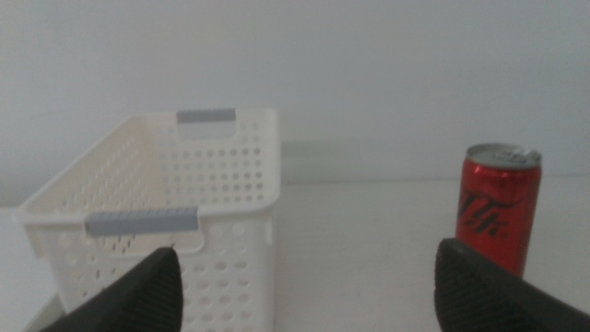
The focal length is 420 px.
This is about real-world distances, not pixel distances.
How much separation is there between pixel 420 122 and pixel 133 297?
0.58 m

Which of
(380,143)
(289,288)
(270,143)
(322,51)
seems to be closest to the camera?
(289,288)

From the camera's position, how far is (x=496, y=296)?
87 mm

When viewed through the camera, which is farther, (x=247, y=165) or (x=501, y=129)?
(x=501, y=129)

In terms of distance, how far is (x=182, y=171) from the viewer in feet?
1.78

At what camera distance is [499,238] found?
311mm

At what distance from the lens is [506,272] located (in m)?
0.09

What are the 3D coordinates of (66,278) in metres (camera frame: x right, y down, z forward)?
(-0.165, 0.081, 0.305)

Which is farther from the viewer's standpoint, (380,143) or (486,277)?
(380,143)

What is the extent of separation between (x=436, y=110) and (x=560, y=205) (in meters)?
0.21

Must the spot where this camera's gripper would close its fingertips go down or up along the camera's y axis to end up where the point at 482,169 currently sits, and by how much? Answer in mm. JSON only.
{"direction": "up", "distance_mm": 29}

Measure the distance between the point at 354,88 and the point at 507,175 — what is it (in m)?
0.34

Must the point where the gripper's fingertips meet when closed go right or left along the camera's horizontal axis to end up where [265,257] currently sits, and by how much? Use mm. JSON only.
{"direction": "left", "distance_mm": 25}

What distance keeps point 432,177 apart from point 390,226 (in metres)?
0.16

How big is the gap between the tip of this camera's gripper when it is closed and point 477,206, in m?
0.23

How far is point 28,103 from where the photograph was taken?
0.60 m

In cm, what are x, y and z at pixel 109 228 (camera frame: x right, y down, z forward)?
(-12.4, 4.2, 28.1)

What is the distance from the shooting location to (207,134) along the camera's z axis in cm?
53.1

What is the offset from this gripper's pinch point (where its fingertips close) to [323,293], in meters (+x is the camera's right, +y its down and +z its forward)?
(0.024, 0.097, 0.302)

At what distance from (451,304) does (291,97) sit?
0.51 m

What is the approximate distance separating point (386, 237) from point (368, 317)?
5.63 inches

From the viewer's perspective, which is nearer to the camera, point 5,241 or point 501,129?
point 5,241

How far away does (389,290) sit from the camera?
0.42m

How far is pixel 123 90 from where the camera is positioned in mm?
594

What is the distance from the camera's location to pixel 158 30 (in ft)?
1.83

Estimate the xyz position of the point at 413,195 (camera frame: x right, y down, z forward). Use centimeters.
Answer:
(17.5, 4.3, 61.6)

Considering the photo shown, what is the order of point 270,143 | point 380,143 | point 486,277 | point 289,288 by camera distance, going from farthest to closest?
1. point 380,143
2. point 270,143
3. point 289,288
4. point 486,277
